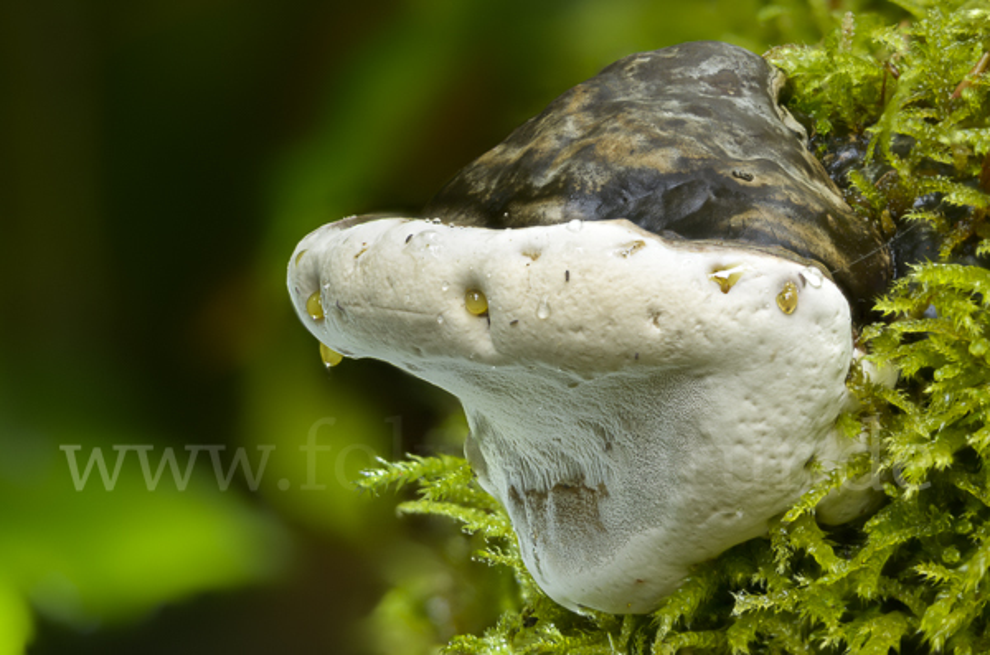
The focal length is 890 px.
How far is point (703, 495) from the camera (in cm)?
11.4
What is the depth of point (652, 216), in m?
0.11
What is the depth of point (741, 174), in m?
0.12
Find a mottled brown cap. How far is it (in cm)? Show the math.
Pixel: (675, 164)
Opposite edges: (461, 170), (876, 230)
Apparent size = √((876 - 461)² + (230 - 170)²) = 419 px
True size ≈ 5.7 cm
Distance from the camera = focal length × true size / apparent size = 890 × 5.7 / 419 = 12.1 cm
